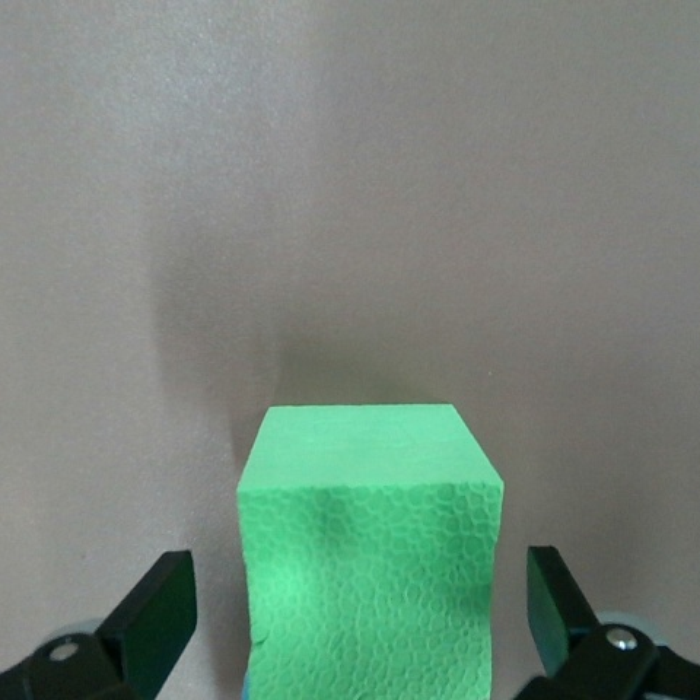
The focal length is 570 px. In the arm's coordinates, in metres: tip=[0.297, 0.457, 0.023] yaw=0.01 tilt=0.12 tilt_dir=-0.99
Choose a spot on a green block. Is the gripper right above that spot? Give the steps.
Green block: at (371, 503)
Spot straight below the gripper: (361, 557)
Error right in the image: about 0.002 m
Error up in the image: about 0.035 m
Image right, in the arm's axes = (cos(yaw), sin(yaw)) = (cos(0.01), sin(0.01)) = (1.000, 0.010)
Image up, in the arm's axes = (-sin(yaw), cos(yaw)) = (-0.010, 1.000)
Move = error right * image right + error up * image up = 0.002 * (1.000, 0.010) + 0.035 * (-0.010, 1.000) = (0.002, 0.035) m
New position = tip + move = (0.297, 0.457) + (0.002, 0.035) = (0.299, 0.492) m
Distance to move = sqrt(0.002^2 + 0.035^2) = 0.035 m
Lined up (within 0.02 m)? 0.035 >= 0.02, so no
